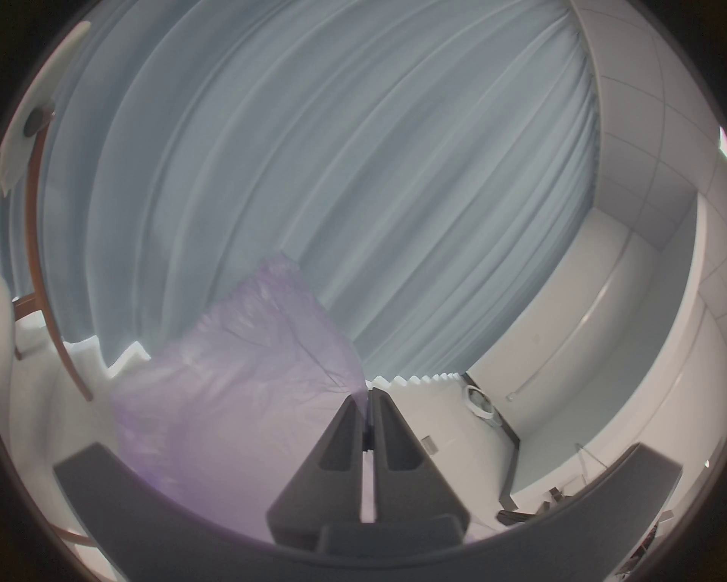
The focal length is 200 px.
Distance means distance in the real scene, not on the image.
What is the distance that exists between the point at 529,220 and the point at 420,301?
0.773m

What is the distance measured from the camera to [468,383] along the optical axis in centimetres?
195.1

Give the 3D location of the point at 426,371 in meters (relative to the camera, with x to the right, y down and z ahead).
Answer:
(0.464, 0.591, 1.360)

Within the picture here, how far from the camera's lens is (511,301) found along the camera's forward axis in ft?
4.258

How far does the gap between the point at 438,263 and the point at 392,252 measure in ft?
0.710

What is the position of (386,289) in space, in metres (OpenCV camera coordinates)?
(0.072, -0.007, 0.631)

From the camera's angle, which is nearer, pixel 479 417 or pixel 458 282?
pixel 458 282

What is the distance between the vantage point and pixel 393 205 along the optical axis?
0.437 meters

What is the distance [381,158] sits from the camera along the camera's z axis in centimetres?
40.9

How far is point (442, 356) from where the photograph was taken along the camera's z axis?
129.7cm

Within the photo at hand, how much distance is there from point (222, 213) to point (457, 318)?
1114 mm

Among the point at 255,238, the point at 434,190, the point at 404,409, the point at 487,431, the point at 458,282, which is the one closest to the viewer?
the point at 255,238

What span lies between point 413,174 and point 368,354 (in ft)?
2.344

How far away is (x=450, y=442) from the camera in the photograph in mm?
1019

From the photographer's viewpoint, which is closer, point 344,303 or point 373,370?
point 344,303

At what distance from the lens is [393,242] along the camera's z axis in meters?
0.592

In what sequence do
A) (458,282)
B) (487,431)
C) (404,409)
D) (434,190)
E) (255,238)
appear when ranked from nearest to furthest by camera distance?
(255,238) < (434,190) < (458,282) < (404,409) < (487,431)

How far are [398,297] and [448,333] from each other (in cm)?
53.5

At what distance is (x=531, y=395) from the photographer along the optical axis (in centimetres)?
148.8

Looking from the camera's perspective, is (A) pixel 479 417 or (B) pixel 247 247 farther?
(A) pixel 479 417

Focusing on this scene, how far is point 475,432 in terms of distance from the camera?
1258 millimetres

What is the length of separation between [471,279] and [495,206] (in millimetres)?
352

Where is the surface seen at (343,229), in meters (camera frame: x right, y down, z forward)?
(-0.050, -0.152, 0.465)
